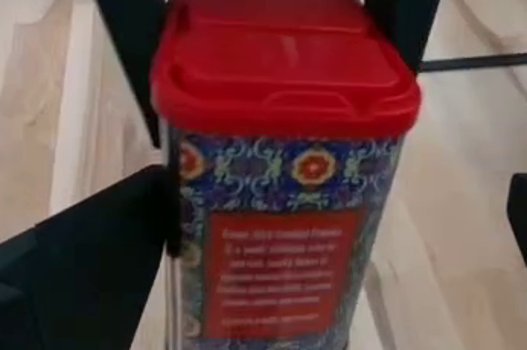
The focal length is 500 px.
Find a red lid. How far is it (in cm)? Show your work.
Position in the image: (279, 66)
Edges: (158, 49), (405, 65)
Apparent size = √((405 − 158)² + (65 − 49)²) = 248 px
Real size ≈ 4.5 cm
Depth = focal length × real size / apparent size = 500 × 4.5 / 248 = 9.1 cm
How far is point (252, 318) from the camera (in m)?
0.105
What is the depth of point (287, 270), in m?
0.098
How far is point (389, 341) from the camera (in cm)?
26.6
